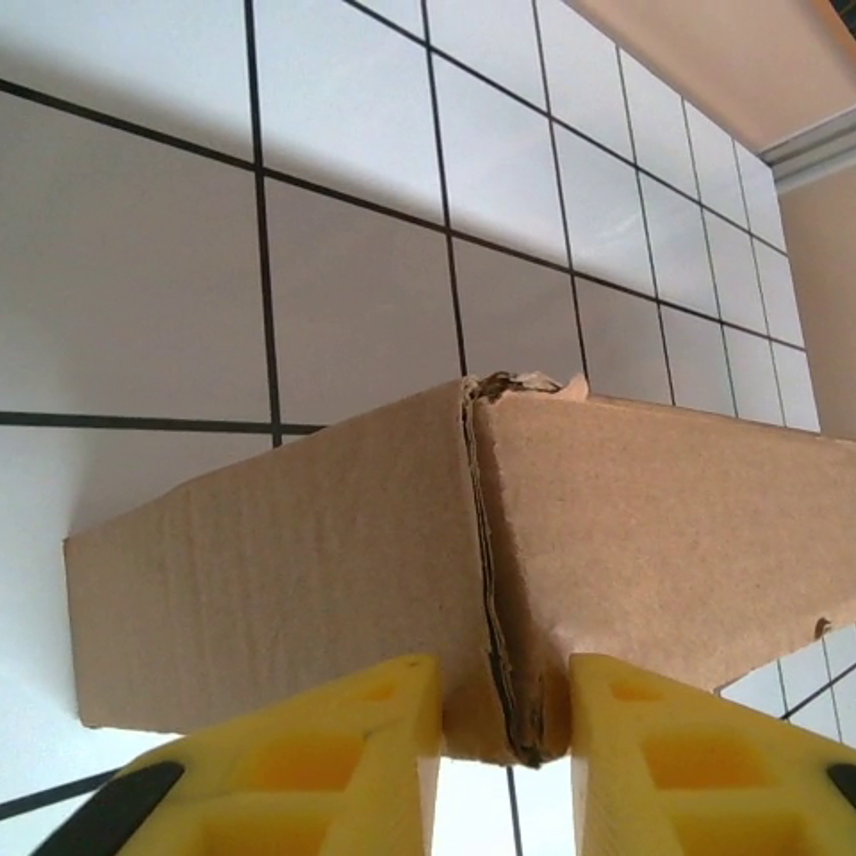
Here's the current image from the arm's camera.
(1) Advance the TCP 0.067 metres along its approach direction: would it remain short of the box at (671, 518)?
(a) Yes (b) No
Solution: b
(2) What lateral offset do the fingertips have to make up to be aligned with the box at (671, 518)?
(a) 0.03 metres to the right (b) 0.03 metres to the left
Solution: a
